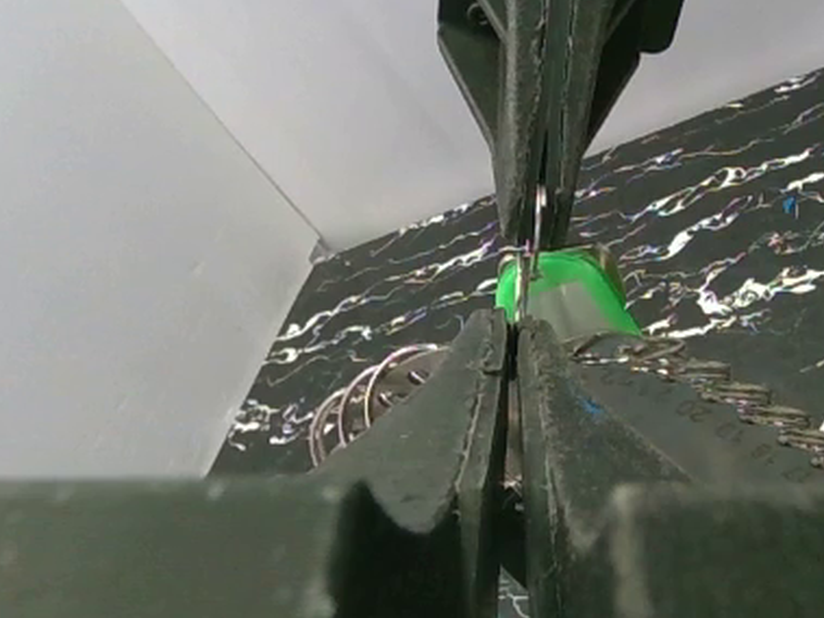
Input: how much further forward from the jaw tips to the light green key seen at (x=566, y=290)
Output: 0.9 centimetres.
Input: Which direction and how far sideways to align the fingertips with the light green key seen at (x=566, y=290)?
Output: 1.0 centimetres to the right.
